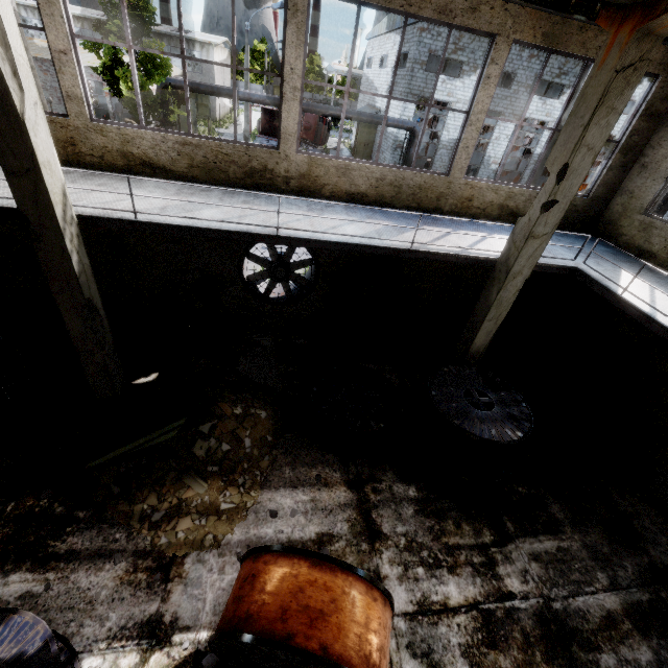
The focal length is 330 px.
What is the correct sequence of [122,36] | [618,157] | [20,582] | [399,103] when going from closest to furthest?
1. [20,582]
2. [618,157]
3. [122,36]
4. [399,103]

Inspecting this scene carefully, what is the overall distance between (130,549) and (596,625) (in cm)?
769

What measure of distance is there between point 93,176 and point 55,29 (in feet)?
7.61

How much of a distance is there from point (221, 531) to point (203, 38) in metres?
52.0

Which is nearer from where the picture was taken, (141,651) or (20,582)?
(141,651)

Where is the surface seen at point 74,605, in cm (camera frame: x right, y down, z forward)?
(-365, 383, 470)

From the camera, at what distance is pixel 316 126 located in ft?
136

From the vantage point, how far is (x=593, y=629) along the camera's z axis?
17.9 feet

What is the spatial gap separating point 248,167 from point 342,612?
8.01m

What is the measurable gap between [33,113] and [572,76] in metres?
36.4

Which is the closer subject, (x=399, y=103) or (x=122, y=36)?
(x=122, y=36)

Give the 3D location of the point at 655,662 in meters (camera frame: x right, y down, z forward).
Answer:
(5.05, 5.15, 5.24)

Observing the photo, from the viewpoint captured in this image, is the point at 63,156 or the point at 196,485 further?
the point at 63,156

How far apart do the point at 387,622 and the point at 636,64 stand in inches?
309

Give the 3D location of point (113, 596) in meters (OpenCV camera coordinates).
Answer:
(-3.20, 3.81, 4.85)

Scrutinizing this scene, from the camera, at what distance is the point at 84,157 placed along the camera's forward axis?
7.00 m

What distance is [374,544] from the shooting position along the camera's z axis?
5953 mm

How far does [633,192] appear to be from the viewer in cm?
852

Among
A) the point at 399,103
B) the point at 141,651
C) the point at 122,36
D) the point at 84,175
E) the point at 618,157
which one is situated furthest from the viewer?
the point at 399,103

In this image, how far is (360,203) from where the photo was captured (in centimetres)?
827

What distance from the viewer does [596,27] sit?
6.71m

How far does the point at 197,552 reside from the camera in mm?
5434

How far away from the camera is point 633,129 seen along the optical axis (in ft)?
26.2
